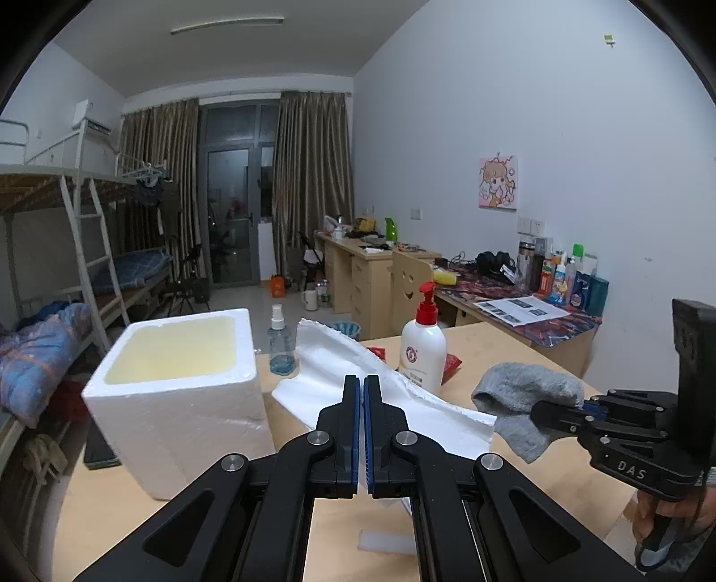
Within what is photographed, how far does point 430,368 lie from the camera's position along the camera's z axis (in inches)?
13.44

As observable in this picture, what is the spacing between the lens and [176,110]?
2.276 metres

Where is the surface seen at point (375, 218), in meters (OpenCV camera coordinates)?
(0.169, -1.032, 2.936)

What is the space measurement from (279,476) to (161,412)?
0.617 ft

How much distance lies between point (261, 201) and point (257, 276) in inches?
40.95

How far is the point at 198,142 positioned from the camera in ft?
8.762

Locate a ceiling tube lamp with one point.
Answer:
[223, 22]

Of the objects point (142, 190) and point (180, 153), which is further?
point (180, 153)

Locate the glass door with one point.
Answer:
[232,197]

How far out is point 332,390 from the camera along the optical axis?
12.8cm

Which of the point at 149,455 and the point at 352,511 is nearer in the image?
the point at 149,455

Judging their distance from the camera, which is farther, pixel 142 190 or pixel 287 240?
pixel 287 240

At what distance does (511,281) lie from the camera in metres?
1.122

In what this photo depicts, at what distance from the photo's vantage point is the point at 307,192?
3.335m

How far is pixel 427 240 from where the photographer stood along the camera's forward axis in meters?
2.031

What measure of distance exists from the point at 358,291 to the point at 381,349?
147.1cm

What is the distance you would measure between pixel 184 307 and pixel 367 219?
2.341 m

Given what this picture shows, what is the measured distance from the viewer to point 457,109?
1397 millimetres

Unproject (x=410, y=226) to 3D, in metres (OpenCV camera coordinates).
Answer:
(0.430, -0.723, 2.243)
